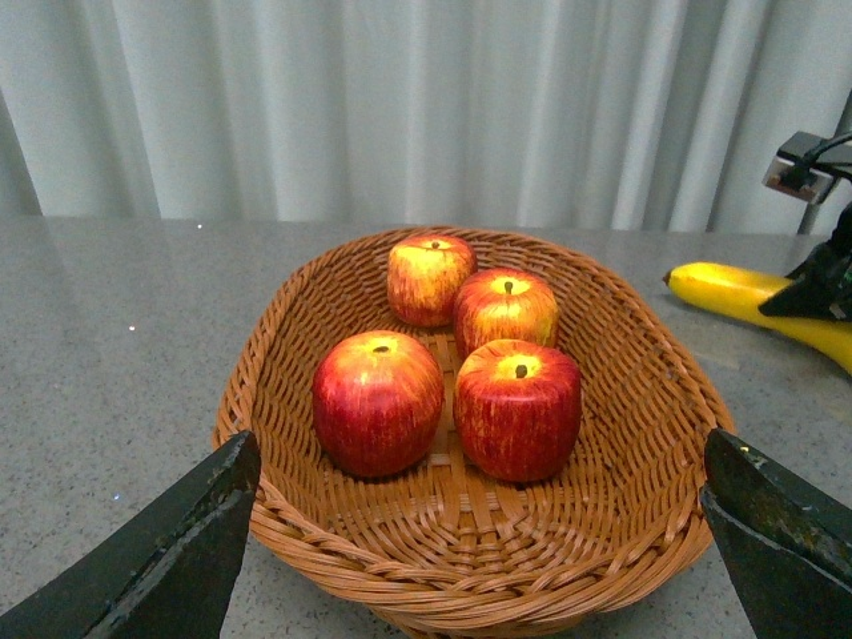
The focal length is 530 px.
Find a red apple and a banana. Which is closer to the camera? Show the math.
Red apple: pixel (430, 266), depth ≈ 37.8 cm
Banana: pixel (723, 289), depth ≈ 45.2 cm
Comparison: 37.8 < 45.2
Answer: red apple
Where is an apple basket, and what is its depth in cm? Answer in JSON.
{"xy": [450, 551], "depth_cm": 23.7}
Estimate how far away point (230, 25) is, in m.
0.599
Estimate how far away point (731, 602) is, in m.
0.233
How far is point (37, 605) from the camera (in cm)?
6.0
